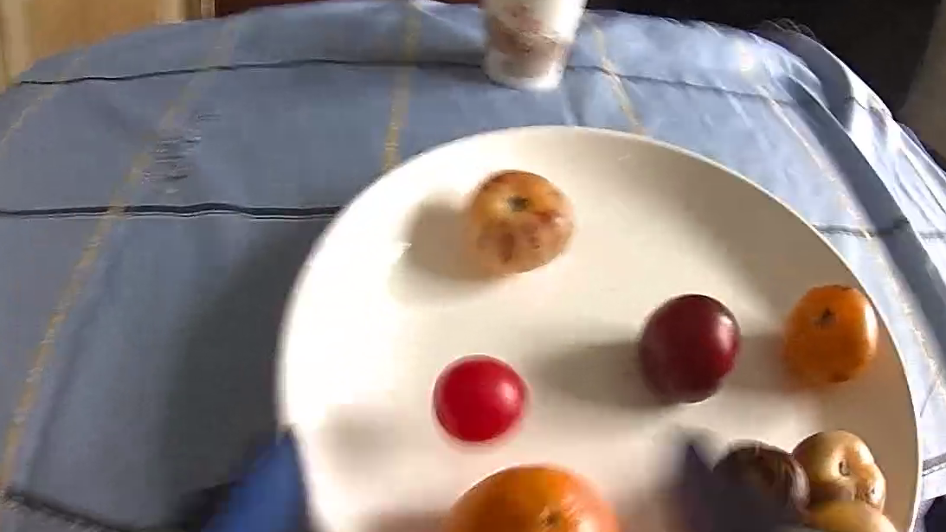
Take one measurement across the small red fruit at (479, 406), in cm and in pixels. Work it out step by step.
Actual size ≈ 2.5 cm
Edges: (479, 355), (479, 444)
Size in pixels = 444 − 355 = 89 px
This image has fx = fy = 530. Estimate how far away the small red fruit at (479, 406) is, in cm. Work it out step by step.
Depth = focal length × actual size ÷ size in pixels = 530 × 2.5 ÷ 89 = 14.9 cm
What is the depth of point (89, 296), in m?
0.21
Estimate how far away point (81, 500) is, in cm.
15.0
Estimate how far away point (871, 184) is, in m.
0.32
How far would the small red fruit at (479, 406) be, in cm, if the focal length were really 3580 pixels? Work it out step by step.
Depth = focal length × actual size ÷ size in pixels = 3580 × 2.5 ÷ 89 = 100.6 cm
